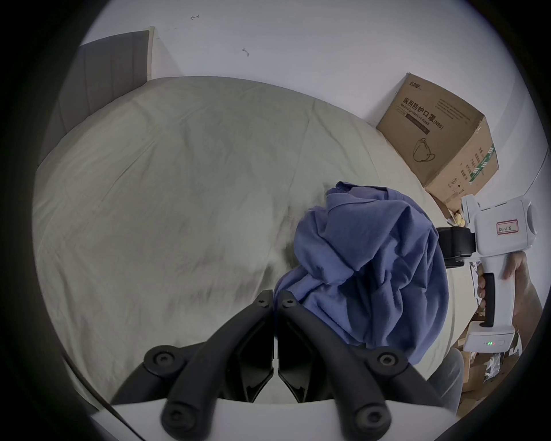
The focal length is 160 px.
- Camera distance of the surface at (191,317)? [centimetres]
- Its depth is about 11.4 cm.
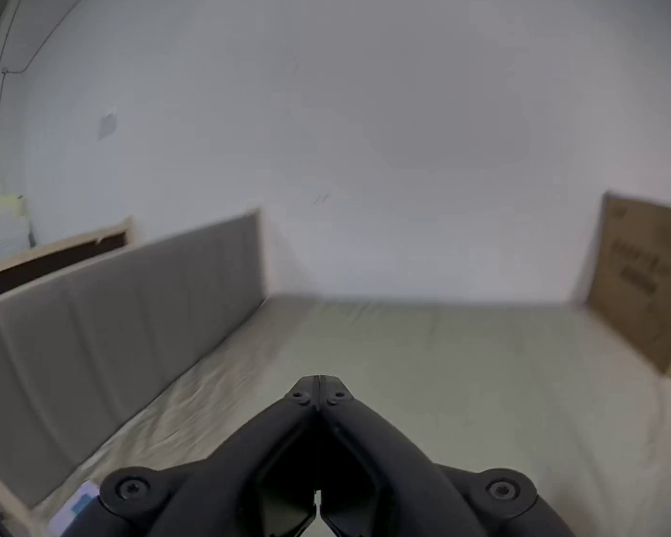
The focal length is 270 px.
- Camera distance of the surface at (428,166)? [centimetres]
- Its depth is about 90.0 cm.
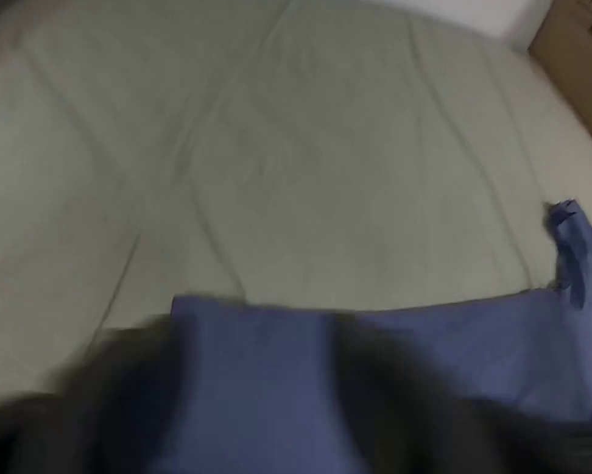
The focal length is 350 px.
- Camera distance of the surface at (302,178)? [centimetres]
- Its depth is about 35.6 cm.
